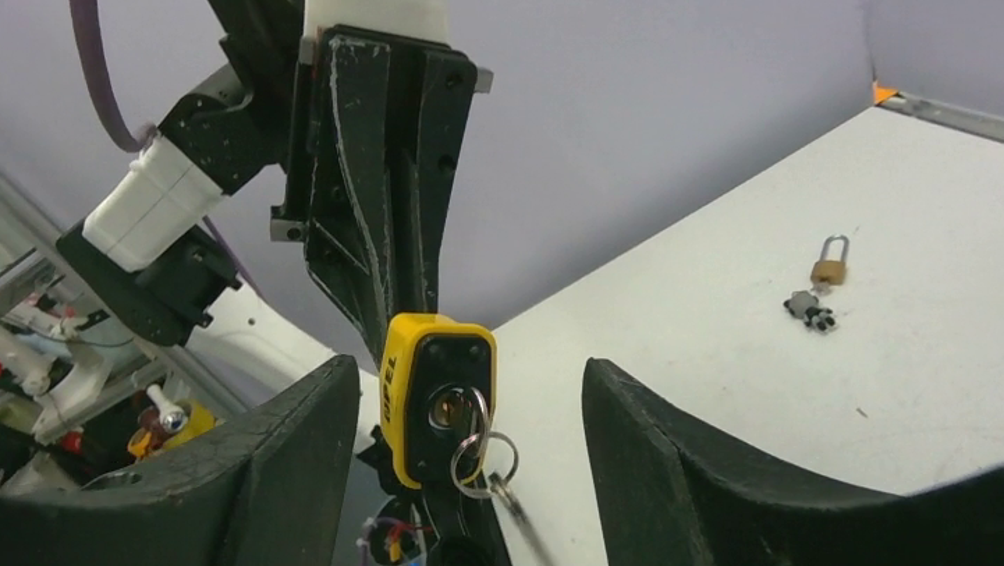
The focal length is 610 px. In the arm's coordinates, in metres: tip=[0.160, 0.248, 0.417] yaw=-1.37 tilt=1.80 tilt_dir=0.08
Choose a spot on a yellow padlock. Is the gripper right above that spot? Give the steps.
Yellow padlock: at (436, 393)
Going straight down, the gripper lands: below the image
Gap right in the image: about -0.019 m
Gap up in the image: about 0.013 m
Image right, in the arm's axes = (cos(yaw), sin(yaw)) = (cos(-1.37), sin(-1.37)) = (0.199, -0.980)
Image up, in the arm's axes = (-sin(yaw), cos(yaw)) = (0.980, 0.199)
Move = gap right * image right + gap up * image up = -0.019 * (0.199, -0.980) + 0.013 * (0.980, 0.199) = (0.009, 0.021) m
Goal = tip + move = (0.160, 0.248) + (0.009, 0.021) = (0.169, 0.269) m
Length of the move = sqrt(0.009^2 + 0.021^2) = 0.023 m
Lined up (within 0.02 m)? 0.023 >= 0.02, so no
